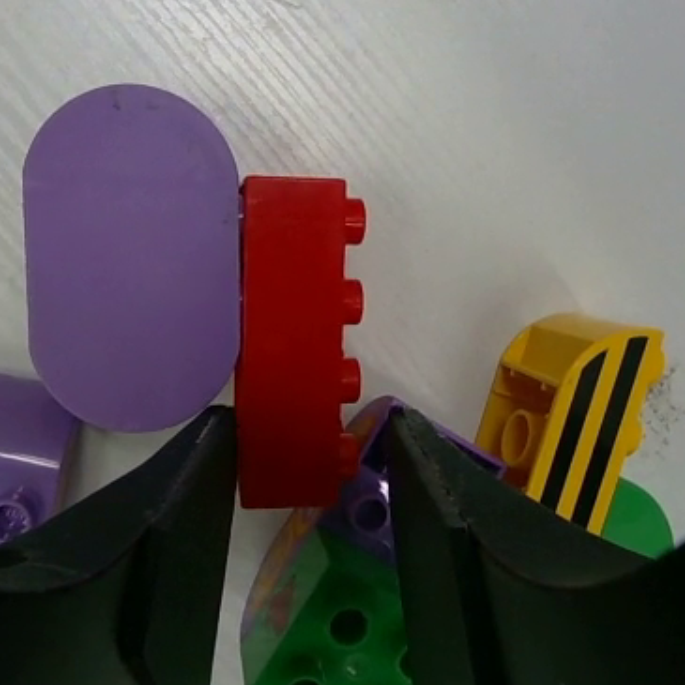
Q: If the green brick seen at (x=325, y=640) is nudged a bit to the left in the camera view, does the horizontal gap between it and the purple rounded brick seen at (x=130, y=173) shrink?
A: yes
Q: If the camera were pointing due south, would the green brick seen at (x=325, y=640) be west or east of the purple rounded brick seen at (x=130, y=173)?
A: west
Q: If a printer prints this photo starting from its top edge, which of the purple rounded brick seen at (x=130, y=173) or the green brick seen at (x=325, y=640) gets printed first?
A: the purple rounded brick
